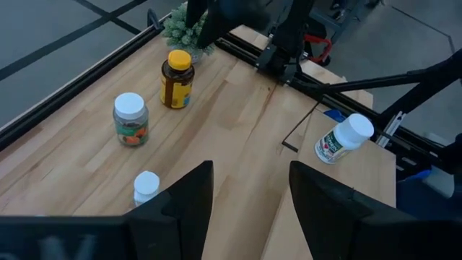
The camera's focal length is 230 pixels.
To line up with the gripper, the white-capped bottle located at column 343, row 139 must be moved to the left in this image.
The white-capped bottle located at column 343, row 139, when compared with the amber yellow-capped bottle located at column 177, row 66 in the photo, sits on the right.
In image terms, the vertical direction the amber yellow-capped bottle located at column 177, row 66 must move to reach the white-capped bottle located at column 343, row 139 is down.
